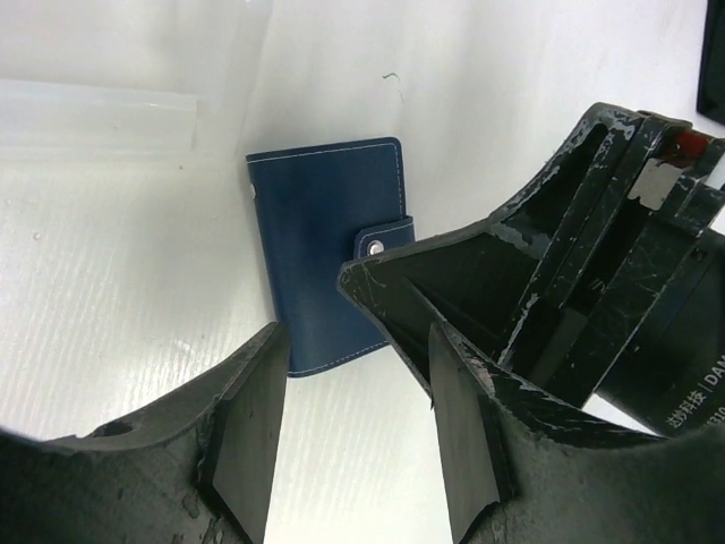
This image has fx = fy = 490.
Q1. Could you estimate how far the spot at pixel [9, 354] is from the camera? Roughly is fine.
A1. roughly 18 centimeters

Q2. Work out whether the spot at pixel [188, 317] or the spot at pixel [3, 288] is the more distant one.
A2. the spot at pixel [188, 317]

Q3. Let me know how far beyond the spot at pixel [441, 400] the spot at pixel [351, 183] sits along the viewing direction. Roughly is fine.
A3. roughly 10 centimeters

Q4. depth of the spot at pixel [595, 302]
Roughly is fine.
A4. roughly 12 centimeters

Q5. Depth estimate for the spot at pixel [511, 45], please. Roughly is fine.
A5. roughly 30 centimeters

